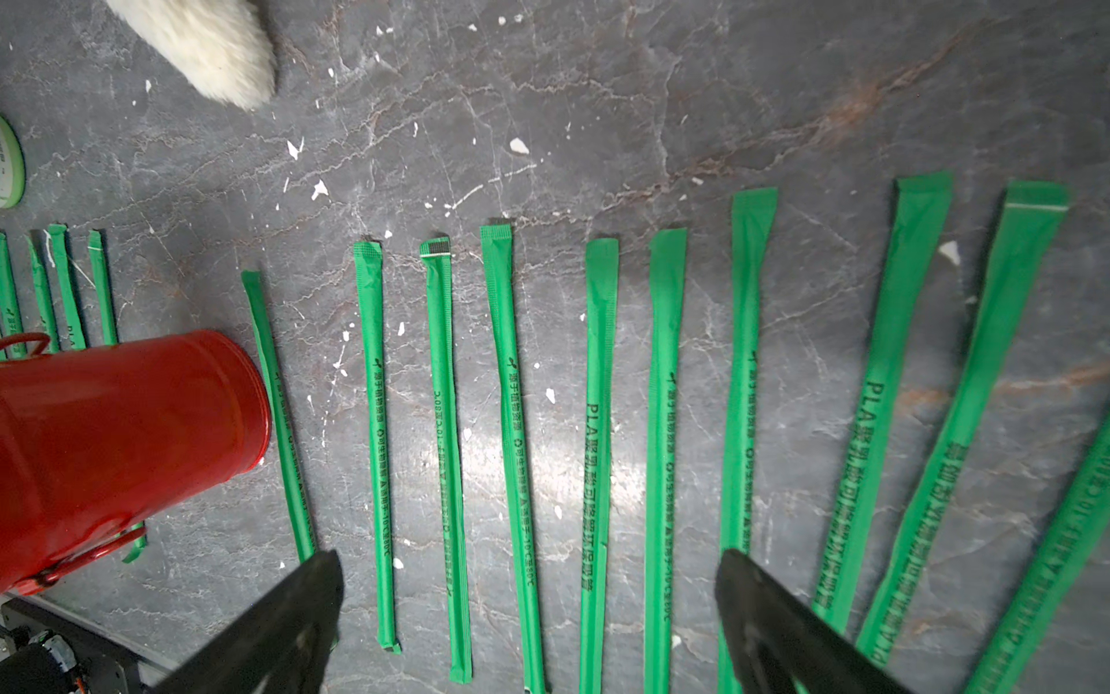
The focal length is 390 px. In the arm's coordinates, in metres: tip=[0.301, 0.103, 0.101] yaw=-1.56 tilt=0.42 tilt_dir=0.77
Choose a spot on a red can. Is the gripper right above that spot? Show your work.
Red can: at (133, 423)
Going straight down, the gripper lands at: (594, 436)
Gap right in the picture ~ -0.206 m
Gap up in the picture ~ 0.003 m
Picture right, in the arm's axes = (cos(yaw), sin(yaw)) = (cos(-1.56), sin(-1.56)) = (0.011, -1.000)
Picture up, in the arm's axes = (-sin(yaw), cos(yaw)) = (1.000, 0.011)
Move = gap right * picture right + gap up * picture up = -0.206 * (0.011, -1.000) + 0.003 * (1.000, 0.011) = (0.001, 0.206) m
Goal = tip + move = (0.301, 0.103) + (0.001, 0.206) = (0.302, 0.309) m
Distance to move = sqrt(0.001**2 + 0.206**2) = 0.206 m
Lined up (within 0.02 m)? 0.206 >= 0.02, so no
